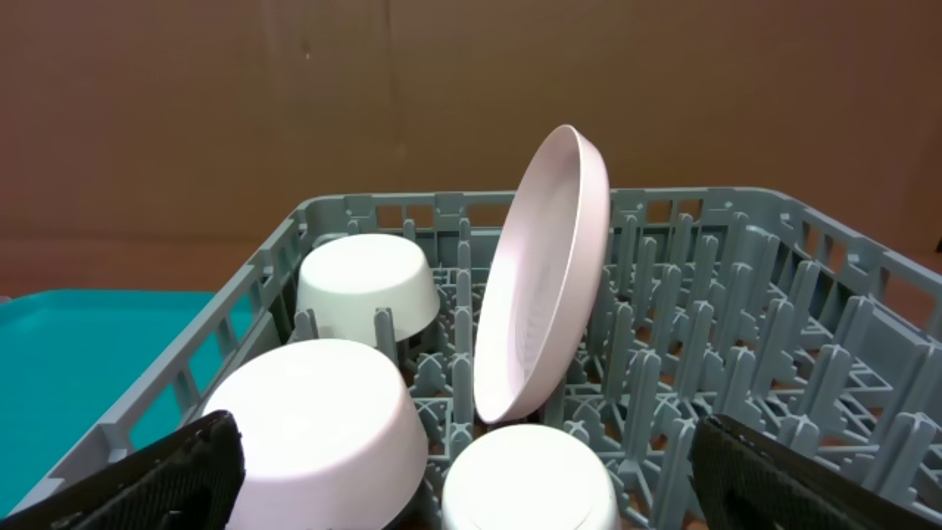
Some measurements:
Say how the jaws should travel, in their own frame, to arrive at the cup at (527, 479). Measure in inches. Positive means right and up and forward.
(+0.8, -2.3, +1.6)
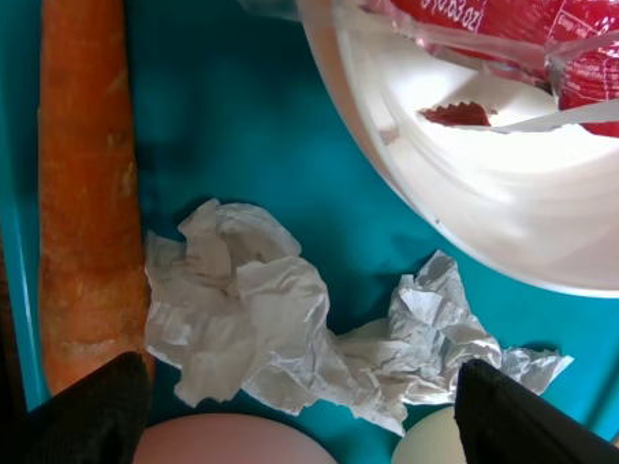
Say how the jaws should travel, in their own frame, to arrive at the orange carrot at (85, 178). Measure in inches. Use signs: + is right and up and forward.
(-1.9, +1.5, +0.9)
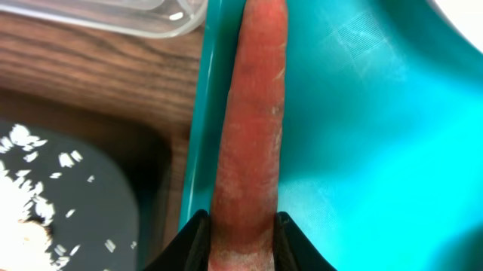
Say how the jaws should travel, in their own frame, to arrive at the teal tray at (362, 150). Measure in inches. Use signs: + is right and up and forward.
(+2.0, +0.8, +0.8)
